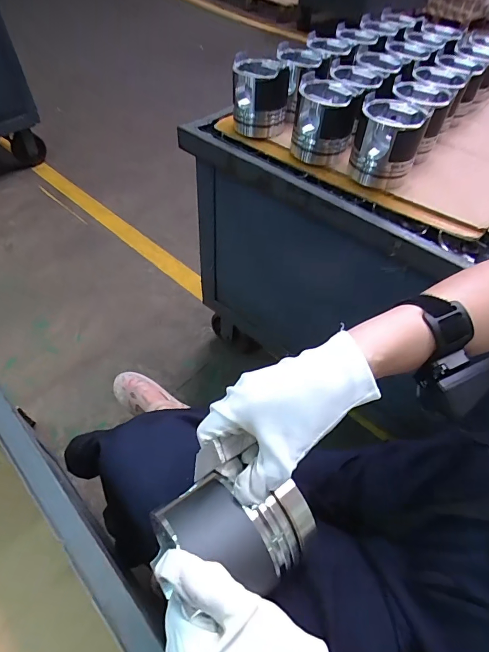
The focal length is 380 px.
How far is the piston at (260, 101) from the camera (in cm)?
67.3
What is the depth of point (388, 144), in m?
0.548
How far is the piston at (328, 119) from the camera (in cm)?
63.3
